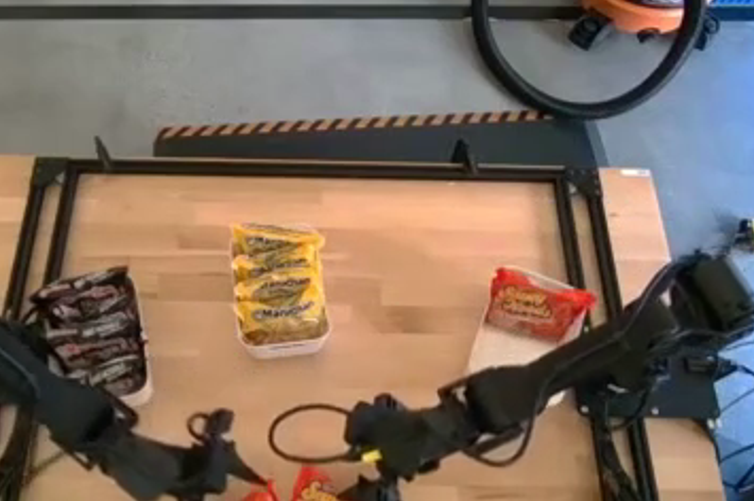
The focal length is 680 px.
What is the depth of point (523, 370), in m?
0.730
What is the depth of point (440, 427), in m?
0.721
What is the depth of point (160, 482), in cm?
72.0
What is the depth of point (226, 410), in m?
0.856
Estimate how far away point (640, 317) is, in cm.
66.5
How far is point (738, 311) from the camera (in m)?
0.661
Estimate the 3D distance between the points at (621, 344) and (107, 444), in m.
0.556
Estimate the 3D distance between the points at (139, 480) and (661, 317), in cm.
55.3
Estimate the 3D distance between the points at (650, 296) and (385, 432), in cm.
30.5
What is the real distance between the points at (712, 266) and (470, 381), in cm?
27.1
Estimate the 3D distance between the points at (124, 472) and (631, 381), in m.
0.650
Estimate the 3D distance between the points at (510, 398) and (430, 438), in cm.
10.0
